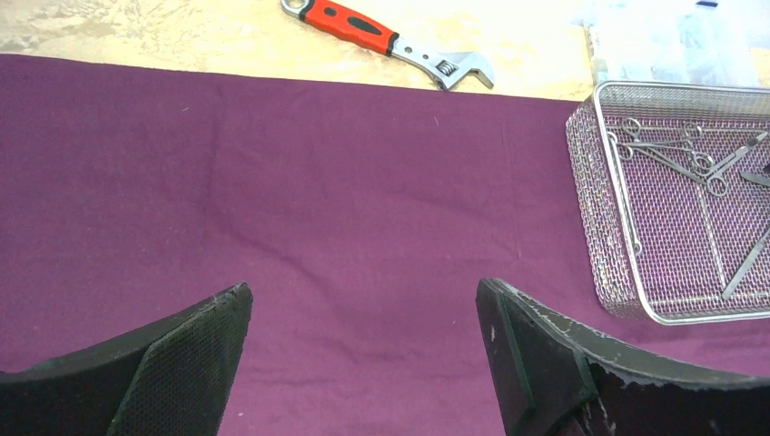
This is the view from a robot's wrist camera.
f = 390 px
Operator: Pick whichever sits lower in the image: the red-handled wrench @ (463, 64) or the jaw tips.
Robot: The jaw tips.
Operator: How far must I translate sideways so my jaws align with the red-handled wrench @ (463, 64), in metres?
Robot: 0.092 m right.
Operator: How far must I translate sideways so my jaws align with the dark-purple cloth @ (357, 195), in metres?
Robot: 0.025 m left.
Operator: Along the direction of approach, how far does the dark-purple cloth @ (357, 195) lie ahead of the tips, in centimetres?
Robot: ~20.0 cm.
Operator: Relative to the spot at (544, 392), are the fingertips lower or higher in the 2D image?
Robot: Higher.
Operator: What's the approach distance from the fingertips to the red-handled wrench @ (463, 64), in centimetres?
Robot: ~34.8 cm.
